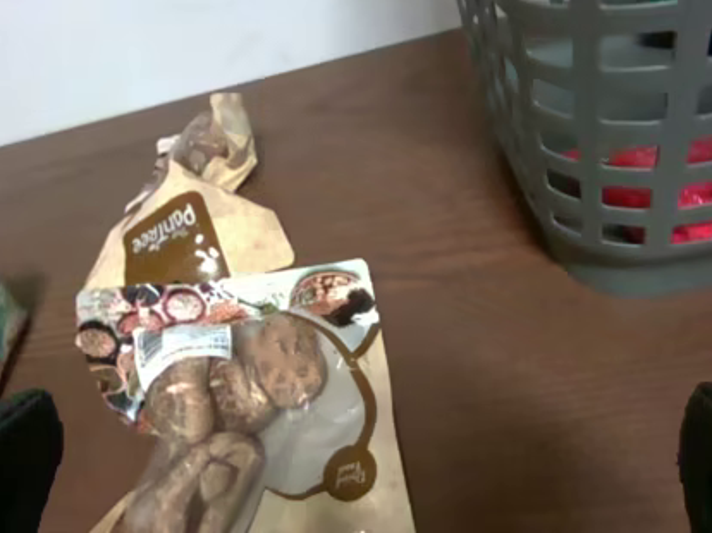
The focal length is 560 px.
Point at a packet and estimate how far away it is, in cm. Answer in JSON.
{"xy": [245, 375], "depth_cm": 25.7}
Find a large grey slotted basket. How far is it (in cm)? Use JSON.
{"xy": [592, 93], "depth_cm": 19.8}
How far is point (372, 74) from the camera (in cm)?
56.0
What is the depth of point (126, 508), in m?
0.228
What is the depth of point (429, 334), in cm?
30.0
